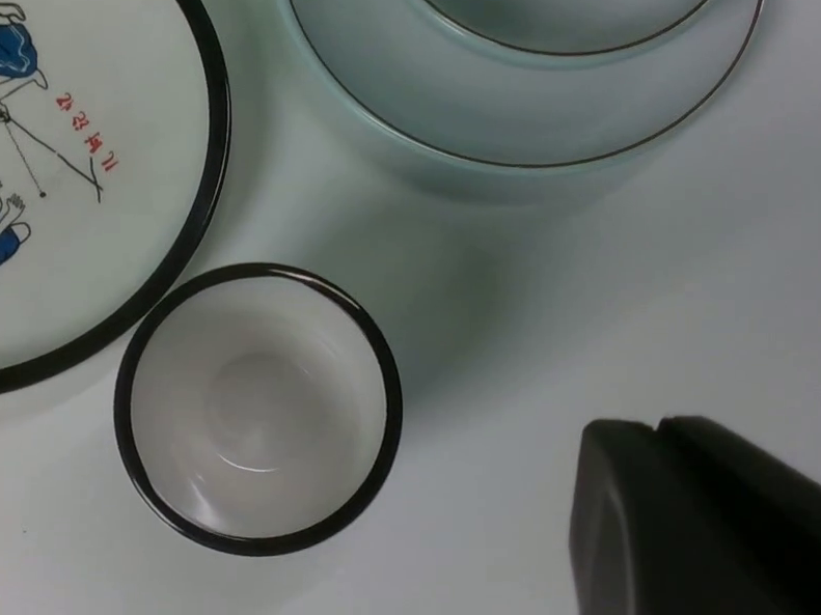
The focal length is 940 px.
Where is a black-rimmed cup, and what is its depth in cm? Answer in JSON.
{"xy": [256, 385], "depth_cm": 31.5}
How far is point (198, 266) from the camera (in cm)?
33.3
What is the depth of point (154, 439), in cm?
25.4
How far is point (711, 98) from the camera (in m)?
0.34
